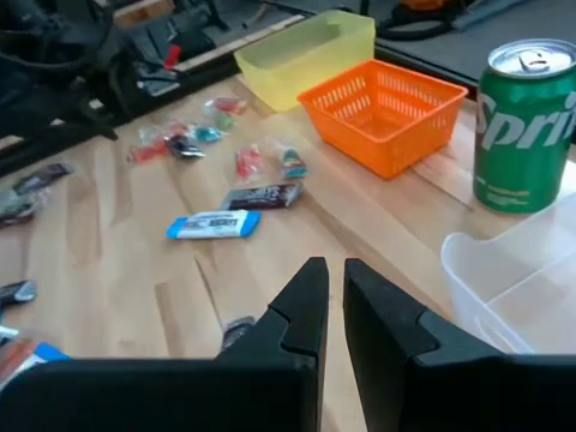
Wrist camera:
<question>Give me the depth of the surface at (483,169). (in cm) Answer in JSON.</question>
<answer>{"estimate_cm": 29.3}</answer>
<question>Give an estimate of the distance between the surface at (403,143) and the surface at (486,262). (in cm) Answer in JSON.</question>
<answer>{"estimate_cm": 13.0}</answer>
<question>Which is closer to where the photo was taken from, the surface at (486,262) or the surface at (235,90)? Answer in JSON.</question>
<answer>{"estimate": "surface at (486,262)"}</answer>
